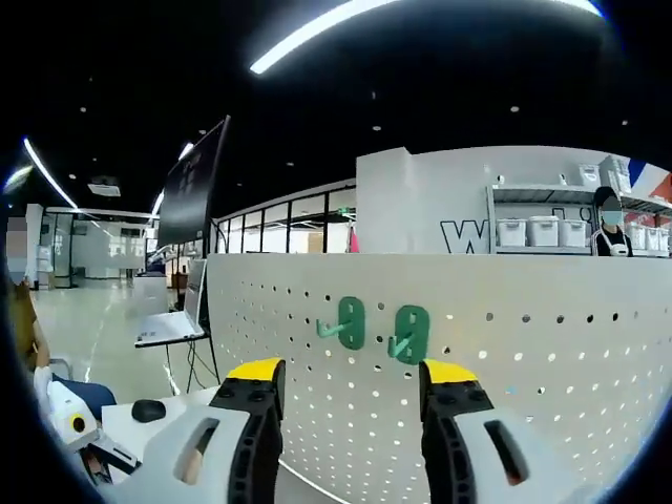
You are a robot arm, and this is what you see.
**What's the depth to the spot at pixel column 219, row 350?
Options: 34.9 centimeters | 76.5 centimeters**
34.9 centimeters

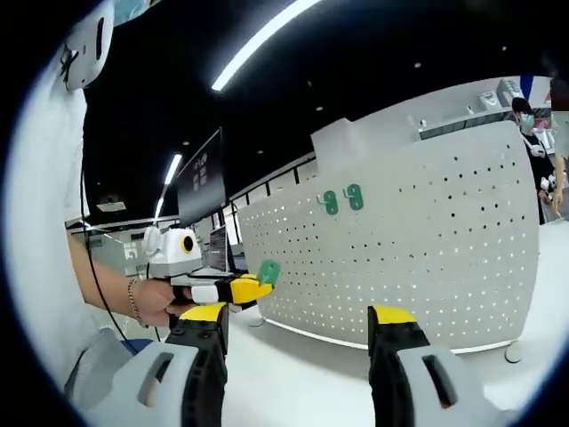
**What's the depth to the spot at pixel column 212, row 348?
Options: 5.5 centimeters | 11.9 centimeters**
5.5 centimeters

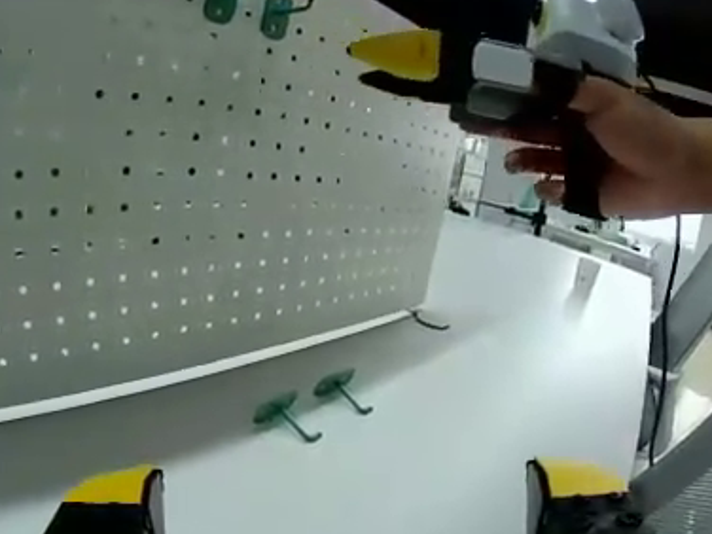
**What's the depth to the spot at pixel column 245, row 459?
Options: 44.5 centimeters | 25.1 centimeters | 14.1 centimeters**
25.1 centimeters

